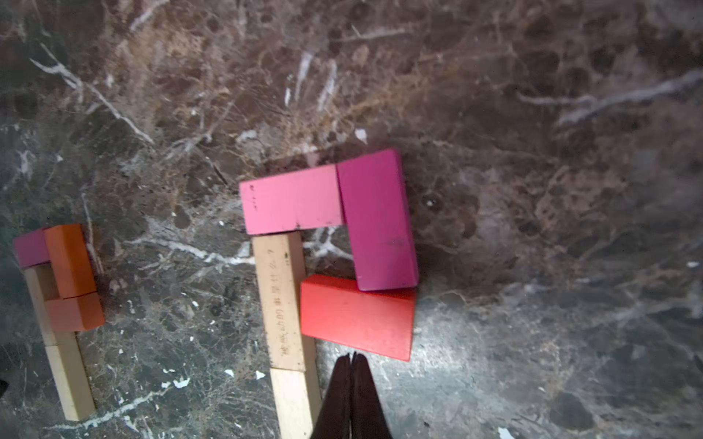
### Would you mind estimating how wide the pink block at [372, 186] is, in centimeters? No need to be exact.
That'd be about 3 centimeters.

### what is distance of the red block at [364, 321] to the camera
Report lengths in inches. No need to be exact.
I'd estimate 5 inches.

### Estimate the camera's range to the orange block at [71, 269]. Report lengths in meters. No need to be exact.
The depth is 0.22 meters.

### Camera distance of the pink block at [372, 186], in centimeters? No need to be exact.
Its depth is about 11 centimeters.

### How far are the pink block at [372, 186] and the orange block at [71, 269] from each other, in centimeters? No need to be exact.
About 28 centimeters, straight-line.

